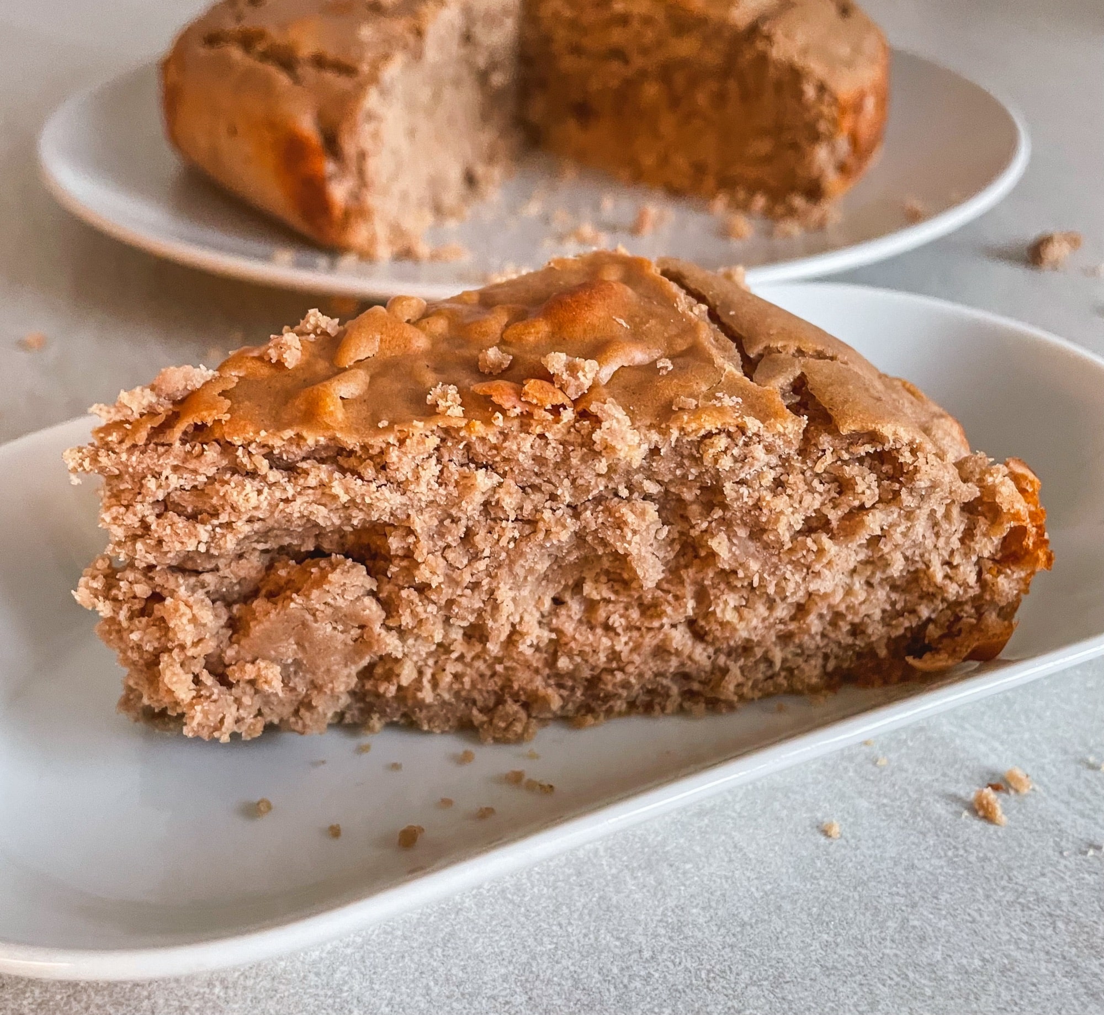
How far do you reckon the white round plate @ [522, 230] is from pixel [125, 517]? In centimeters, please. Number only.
20.4
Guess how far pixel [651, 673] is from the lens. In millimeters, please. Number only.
281
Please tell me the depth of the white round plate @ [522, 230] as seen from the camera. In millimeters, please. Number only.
437
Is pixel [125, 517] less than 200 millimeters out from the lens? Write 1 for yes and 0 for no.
0
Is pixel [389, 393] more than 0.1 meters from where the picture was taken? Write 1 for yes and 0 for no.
1
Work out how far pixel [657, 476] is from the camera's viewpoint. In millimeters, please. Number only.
261
